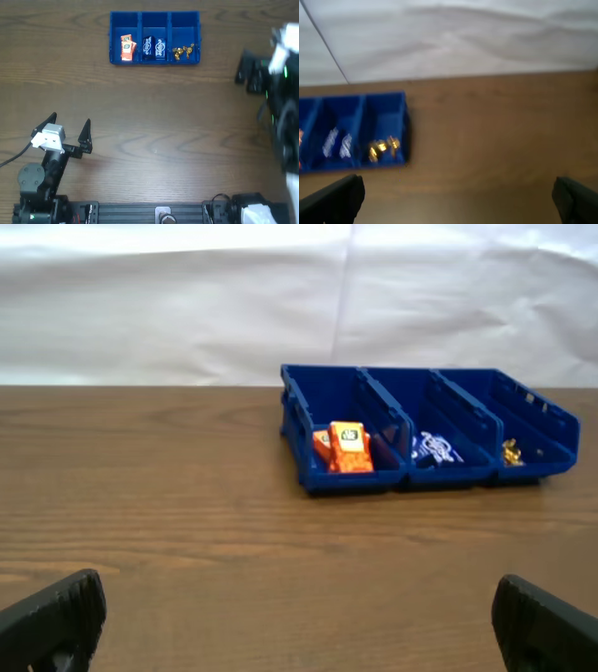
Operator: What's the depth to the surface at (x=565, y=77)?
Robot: 25.1 inches.
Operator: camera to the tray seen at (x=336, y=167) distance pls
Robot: 17.6 inches.
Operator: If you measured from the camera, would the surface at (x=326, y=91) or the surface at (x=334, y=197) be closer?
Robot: The surface at (x=334, y=197).
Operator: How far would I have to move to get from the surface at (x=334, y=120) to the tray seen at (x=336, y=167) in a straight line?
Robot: 5.3 inches.
